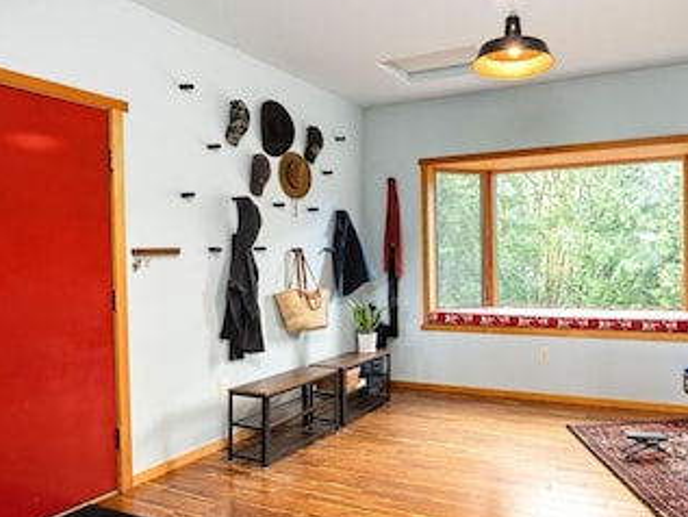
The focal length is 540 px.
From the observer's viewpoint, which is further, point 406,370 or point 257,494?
point 406,370

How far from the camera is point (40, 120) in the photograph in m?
2.90

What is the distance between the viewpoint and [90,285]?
3.11 meters

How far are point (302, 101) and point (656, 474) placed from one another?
369cm

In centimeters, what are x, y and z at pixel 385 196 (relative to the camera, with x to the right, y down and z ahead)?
(44, -60, 520)

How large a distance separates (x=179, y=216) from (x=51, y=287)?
32.4 inches

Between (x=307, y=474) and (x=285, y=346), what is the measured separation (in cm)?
129

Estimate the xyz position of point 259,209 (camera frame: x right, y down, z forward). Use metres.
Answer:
(-0.56, -0.35, 4.05)

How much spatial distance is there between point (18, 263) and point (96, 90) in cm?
98

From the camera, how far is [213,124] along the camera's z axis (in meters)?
3.76

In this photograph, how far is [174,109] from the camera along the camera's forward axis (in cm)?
351

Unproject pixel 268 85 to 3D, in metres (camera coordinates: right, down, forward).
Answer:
(-0.52, -1.29, 4.19)

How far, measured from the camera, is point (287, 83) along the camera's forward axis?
14.4 feet

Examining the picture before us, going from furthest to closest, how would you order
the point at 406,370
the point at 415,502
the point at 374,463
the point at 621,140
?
1. the point at 406,370
2. the point at 621,140
3. the point at 374,463
4. the point at 415,502

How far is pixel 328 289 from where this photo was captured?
4801mm

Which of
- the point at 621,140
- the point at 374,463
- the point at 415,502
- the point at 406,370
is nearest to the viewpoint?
the point at 415,502

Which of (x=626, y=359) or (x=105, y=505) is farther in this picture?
(x=626, y=359)

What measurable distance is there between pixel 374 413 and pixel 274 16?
297cm

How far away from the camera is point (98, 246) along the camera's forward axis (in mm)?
3138

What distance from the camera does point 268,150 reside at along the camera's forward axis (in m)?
4.15

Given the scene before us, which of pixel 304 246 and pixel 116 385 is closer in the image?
pixel 116 385

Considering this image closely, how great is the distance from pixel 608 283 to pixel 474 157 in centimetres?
167

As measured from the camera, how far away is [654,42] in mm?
3324
